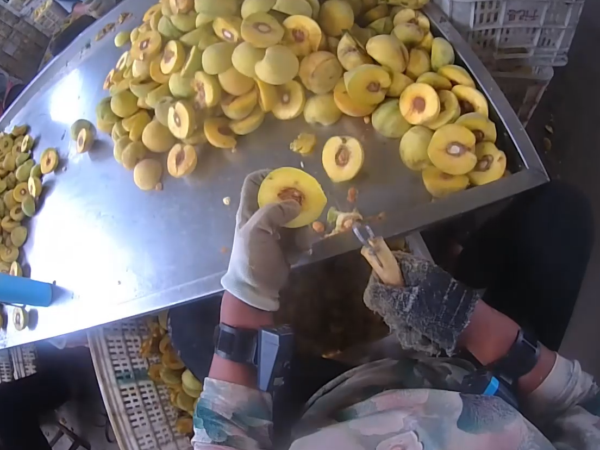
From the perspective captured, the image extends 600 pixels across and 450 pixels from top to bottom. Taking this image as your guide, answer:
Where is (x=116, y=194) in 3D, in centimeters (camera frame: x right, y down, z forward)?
(-37.9, -6.7, 61.8)

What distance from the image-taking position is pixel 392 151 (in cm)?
48.8

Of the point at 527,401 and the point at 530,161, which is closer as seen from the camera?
the point at 527,401

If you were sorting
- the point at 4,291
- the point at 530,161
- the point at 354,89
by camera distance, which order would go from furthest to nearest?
the point at 4,291, the point at 354,89, the point at 530,161

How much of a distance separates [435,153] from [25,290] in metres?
0.860

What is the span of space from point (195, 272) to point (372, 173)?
1.037 feet

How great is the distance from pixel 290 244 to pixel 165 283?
0.279 m

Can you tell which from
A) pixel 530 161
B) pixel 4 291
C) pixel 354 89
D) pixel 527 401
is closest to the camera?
pixel 527 401

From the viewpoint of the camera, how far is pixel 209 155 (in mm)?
582

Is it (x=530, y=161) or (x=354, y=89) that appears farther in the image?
(x=354, y=89)

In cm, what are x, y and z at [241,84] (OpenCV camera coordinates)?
(-8.8, -22.1, 48.4)

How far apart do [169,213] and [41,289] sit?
0.422m

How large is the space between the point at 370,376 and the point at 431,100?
368mm

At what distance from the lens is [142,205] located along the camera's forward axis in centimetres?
58.7

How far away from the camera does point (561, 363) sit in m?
0.241

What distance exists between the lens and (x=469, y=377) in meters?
0.269

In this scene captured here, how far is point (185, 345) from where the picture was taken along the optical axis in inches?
18.69

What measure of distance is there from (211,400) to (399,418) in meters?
0.193

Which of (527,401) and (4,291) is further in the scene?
(4,291)

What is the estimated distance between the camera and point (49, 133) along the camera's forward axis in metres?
0.810

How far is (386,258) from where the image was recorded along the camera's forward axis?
30.9cm

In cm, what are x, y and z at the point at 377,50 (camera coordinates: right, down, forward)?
(11.2, -24.4, 41.3)

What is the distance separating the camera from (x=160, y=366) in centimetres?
78.2
